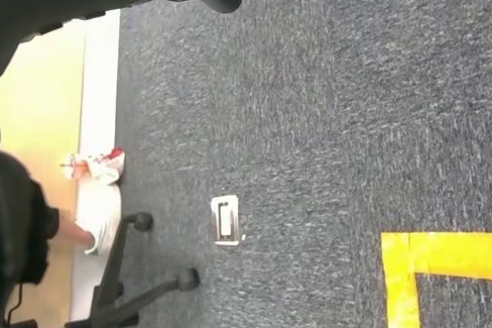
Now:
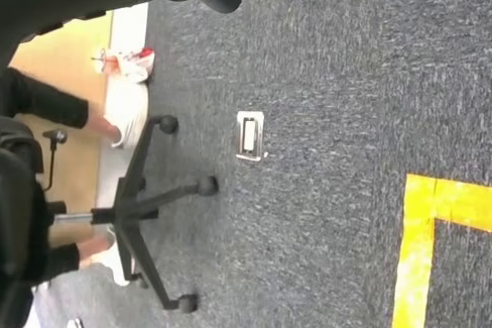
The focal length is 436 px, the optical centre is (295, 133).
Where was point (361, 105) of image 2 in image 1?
[328, 173]
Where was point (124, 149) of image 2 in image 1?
[98, 255]
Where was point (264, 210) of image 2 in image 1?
[248, 295]
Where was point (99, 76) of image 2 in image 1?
[69, 182]
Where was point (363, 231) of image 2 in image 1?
[348, 299]
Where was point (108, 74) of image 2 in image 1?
[78, 179]
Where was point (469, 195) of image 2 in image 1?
[441, 243]
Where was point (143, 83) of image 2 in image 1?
[115, 184]
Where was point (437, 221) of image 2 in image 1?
[417, 275]
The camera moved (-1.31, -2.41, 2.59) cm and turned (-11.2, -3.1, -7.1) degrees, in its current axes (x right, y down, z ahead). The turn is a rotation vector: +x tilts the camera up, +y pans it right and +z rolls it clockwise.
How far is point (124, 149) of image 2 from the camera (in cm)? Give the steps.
Match in image 1: (98, 255)
Lens distortion: small
Corrected for the turn = (98, 255) rotated by (11.2, 3.1, 7.1) degrees = (123, 143)
Parallax in y = 143 - 149 = -6 px, too small to triangulate
Estimated depth ≈ 188.8 cm
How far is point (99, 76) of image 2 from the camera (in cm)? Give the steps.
Match in image 1: (69, 182)
Lens distortion: small
Corrected for the turn = (69, 182) rotated by (11.2, 3.1, 7.1) degrees = (98, 70)
Parallax in y = 70 - 76 = -6 px, too small to triangulate
Estimated depth ≈ 187.7 cm
